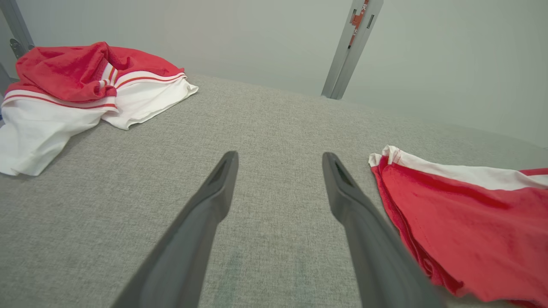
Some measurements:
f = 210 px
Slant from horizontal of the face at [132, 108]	3°
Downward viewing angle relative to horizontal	44°
